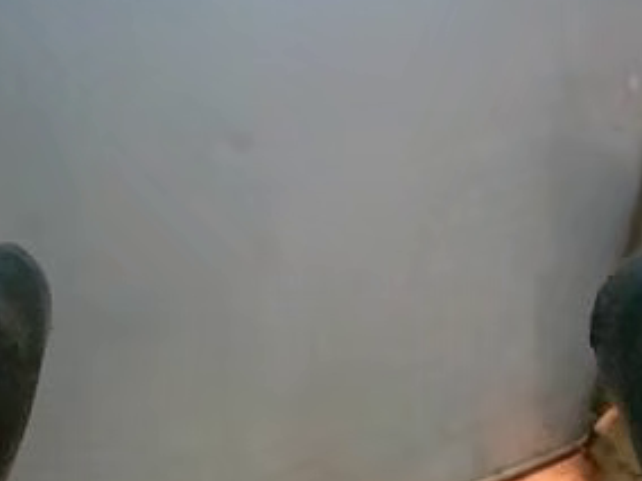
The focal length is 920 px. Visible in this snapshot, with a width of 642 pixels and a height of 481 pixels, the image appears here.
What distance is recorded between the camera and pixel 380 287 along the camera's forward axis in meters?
0.527

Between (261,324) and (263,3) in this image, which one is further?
(261,324)

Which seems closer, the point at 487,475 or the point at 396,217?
the point at 396,217

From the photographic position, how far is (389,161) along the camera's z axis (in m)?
0.460

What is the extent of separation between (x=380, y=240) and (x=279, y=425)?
16.3 cm

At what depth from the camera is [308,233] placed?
474mm

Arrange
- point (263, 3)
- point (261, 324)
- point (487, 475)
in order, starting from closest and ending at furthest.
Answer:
point (263, 3) < point (261, 324) < point (487, 475)

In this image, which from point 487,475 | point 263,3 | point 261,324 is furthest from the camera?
point 487,475

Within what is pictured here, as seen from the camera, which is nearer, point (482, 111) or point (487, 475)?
point (482, 111)

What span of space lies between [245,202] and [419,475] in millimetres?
369

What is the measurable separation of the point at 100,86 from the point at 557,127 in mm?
244

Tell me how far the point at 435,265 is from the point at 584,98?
12.4cm

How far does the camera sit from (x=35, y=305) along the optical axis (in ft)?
0.322

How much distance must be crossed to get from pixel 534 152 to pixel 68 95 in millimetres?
251

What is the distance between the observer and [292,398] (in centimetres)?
57.5

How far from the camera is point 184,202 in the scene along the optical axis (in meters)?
0.429

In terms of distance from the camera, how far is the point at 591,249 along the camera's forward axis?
22.59 inches

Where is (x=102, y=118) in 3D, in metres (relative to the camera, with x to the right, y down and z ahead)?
(-0.093, -0.052, 0.381)

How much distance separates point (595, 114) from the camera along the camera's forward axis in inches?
19.25

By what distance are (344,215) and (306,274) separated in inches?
1.68

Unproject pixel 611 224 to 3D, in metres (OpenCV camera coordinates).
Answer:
(0.174, -0.009, 0.561)

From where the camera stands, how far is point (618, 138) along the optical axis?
1.668 feet

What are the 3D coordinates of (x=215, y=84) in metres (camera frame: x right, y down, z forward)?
(-0.045, -0.067, 0.390)
